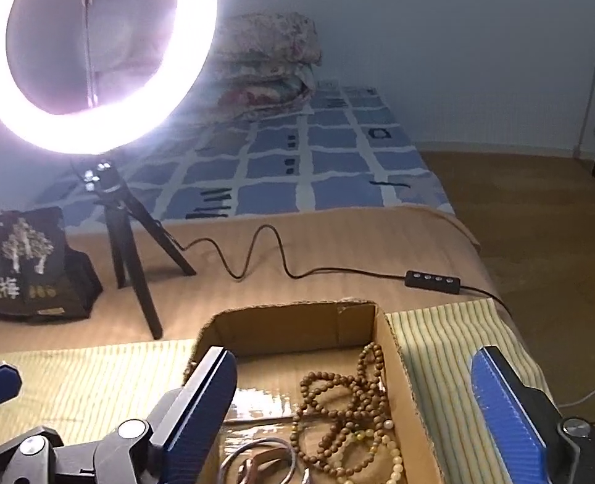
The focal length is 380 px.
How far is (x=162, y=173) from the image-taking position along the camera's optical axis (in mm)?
849

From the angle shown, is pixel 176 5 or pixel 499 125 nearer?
pixel 176 5

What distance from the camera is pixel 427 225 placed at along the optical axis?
0.571 metres

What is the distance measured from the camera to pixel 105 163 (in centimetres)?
37.6

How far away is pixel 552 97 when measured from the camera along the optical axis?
145.1 centimetres

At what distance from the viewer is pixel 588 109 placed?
4.739 ft

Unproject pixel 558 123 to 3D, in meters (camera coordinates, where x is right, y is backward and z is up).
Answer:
(1.289, -1.523, 0.618)

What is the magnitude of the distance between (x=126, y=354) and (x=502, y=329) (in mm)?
431

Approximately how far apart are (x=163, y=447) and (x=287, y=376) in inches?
11.60

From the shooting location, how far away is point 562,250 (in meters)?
0.991

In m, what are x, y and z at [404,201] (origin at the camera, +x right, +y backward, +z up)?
(0.189, -0.655, 0.073)

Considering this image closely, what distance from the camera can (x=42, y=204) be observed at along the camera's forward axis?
0.825 meters

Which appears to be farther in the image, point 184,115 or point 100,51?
point 184,115

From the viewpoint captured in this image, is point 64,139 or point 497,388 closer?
point 497,388

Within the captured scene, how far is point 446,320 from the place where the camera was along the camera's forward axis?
1.301 ft

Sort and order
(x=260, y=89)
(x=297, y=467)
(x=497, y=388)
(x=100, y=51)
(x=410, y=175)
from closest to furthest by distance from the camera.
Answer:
(x=497, y=388), (x=297, y=467), (x=100, y=51), (x=410, y=175), (x=260, y=89)

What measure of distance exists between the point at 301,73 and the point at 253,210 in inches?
23.18

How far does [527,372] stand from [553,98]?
1733 millimetres

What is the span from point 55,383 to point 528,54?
1950mm

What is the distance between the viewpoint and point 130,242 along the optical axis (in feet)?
1.337

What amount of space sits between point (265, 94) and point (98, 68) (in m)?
0.836

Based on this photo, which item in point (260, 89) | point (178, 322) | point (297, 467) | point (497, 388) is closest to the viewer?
point (497, 388)

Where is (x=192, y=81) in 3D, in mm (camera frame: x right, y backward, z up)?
(-105, -336, 153)
